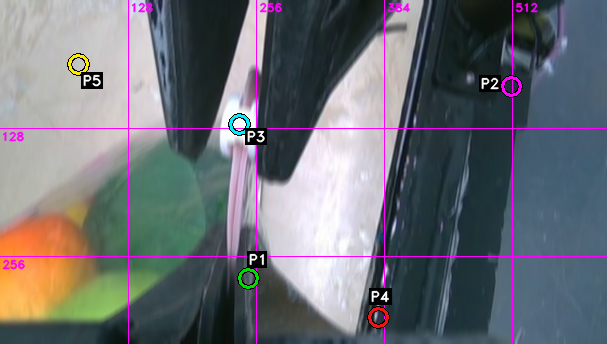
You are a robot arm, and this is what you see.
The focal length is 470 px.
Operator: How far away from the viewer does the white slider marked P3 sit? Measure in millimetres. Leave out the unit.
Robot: 112
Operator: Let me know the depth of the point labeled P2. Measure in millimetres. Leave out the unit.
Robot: 526
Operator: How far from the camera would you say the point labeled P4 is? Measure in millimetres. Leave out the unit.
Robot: 436
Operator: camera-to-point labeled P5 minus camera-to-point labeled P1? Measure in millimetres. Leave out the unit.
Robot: 312
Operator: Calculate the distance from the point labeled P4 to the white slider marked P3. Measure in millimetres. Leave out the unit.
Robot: 363
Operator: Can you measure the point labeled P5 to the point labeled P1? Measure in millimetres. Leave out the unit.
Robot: 387
